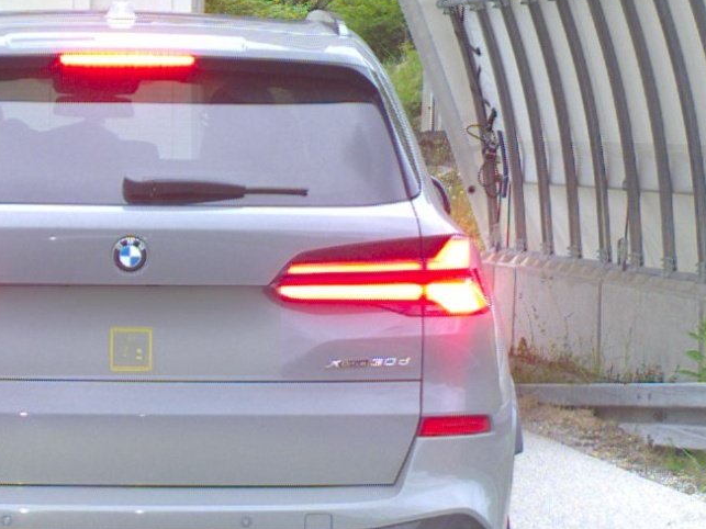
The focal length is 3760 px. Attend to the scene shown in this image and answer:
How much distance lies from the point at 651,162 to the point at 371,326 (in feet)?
50.1

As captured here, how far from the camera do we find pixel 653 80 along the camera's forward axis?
76.3 feet

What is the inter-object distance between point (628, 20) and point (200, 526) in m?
15.1

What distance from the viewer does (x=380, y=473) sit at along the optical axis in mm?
8629

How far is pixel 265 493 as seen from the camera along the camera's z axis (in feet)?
28.2

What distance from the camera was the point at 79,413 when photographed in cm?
855

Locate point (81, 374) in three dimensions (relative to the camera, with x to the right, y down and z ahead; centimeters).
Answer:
(-62, 25, 858)

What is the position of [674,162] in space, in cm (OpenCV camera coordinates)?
(199, -62, 2325)

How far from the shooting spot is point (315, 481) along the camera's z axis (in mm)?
8599

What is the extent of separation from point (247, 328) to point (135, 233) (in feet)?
1.12

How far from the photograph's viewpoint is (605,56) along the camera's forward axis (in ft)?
78.9

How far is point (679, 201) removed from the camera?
2357 centimetres

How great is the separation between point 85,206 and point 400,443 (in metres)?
0.91

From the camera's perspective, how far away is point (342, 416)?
8.62m

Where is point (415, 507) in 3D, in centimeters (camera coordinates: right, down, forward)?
(14, 55, 856)

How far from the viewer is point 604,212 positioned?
2475cm

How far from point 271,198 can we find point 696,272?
13.8 metres

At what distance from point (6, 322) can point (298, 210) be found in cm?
77
